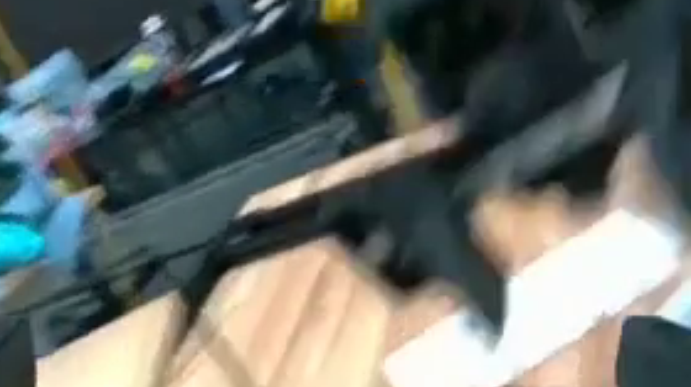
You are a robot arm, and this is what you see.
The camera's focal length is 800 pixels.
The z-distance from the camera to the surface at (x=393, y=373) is 58.0 centimetres.
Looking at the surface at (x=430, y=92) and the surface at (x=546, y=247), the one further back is the surface at (x=546, y=247).
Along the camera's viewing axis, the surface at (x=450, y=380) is 54.6 centimetres out.
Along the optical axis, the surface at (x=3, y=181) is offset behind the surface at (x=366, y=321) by 90.2 centimetres.
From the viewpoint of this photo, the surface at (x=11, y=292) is 150.7 centimetres away.
